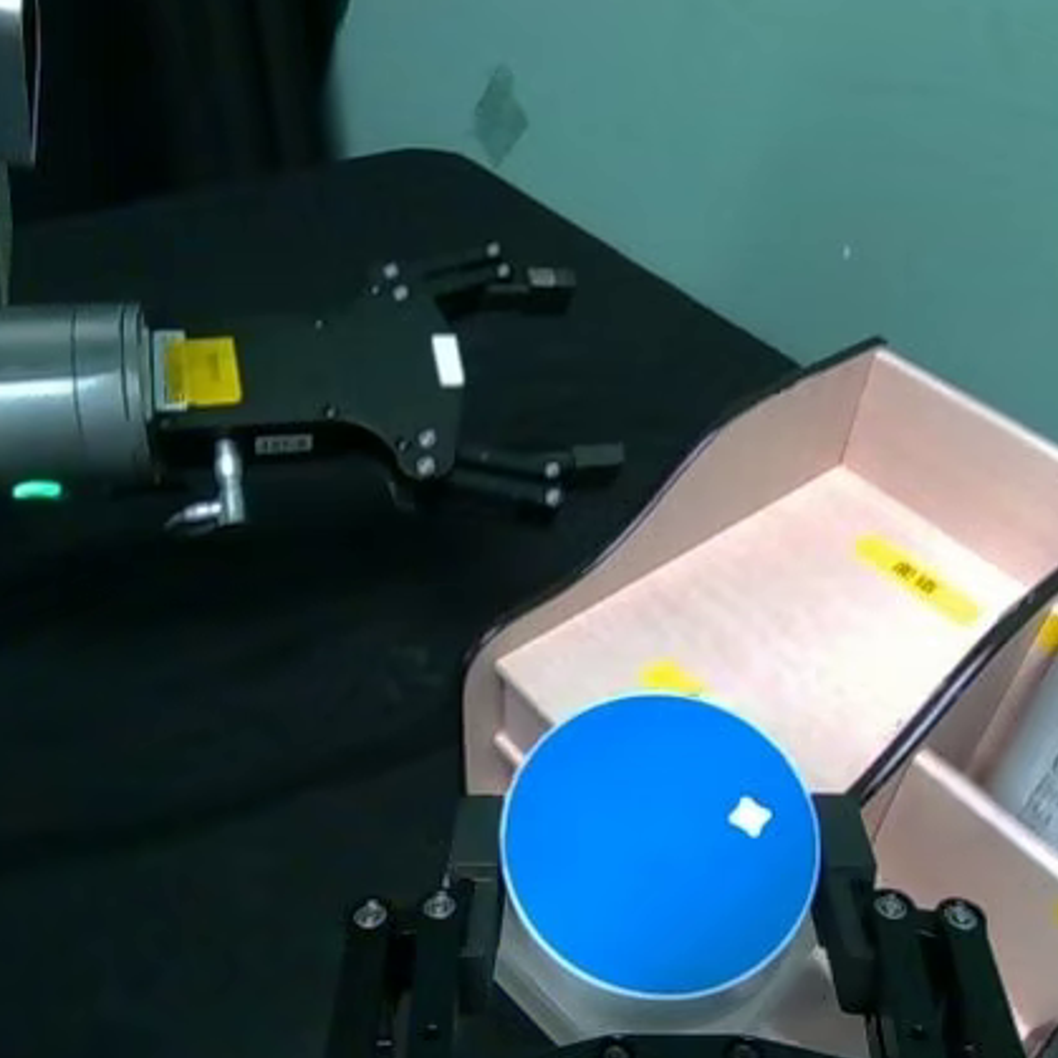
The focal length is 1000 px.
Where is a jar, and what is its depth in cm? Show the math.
Location: (662, 852)
Opposite edges: (501, 867), (819, 867)
Size in pixels = 819 - 501 = 318 px
Physical size ≈ 4.7 cm
Depth = focal length · physical size / size in pixels = 1000 · 4.7 / 318 = 14.8 cm
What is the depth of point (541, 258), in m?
0.691
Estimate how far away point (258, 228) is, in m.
0.687
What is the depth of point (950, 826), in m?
0.265
